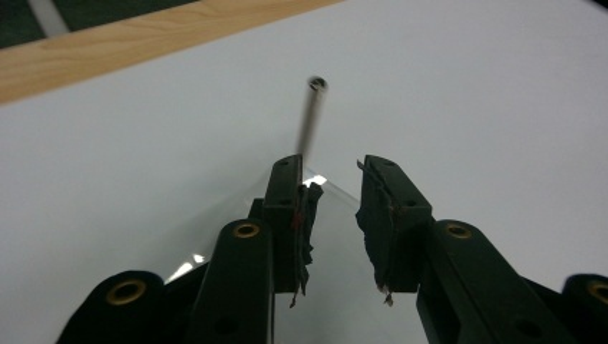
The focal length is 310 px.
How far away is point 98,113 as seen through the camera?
16.7 centimetres

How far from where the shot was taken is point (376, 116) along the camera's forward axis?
7.75 inches

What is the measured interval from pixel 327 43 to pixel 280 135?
9.8 centimetres

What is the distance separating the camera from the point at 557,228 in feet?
0.561

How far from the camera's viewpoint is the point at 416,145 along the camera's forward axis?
0.189 meters

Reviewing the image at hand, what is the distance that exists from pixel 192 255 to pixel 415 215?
3.89 inches

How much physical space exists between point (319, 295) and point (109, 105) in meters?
0.151

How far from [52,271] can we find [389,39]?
0.256 metres

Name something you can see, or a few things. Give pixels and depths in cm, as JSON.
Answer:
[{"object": "metal post", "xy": [311, 113], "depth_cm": 19.0}]

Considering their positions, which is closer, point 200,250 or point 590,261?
point 200,250

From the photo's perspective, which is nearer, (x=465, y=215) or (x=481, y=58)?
(x=465, y=215)

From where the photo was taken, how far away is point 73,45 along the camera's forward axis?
0.217 metres

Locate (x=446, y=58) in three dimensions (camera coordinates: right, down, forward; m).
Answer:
(0.115, -0.090, 0.245)

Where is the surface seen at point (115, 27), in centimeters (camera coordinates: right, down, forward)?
(-14.2, -10.9, 23.4)

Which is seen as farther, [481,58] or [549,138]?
[481,58]

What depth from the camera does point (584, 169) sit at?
7.88 inches

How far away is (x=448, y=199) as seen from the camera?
17.0cm

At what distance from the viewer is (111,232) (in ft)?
0.440
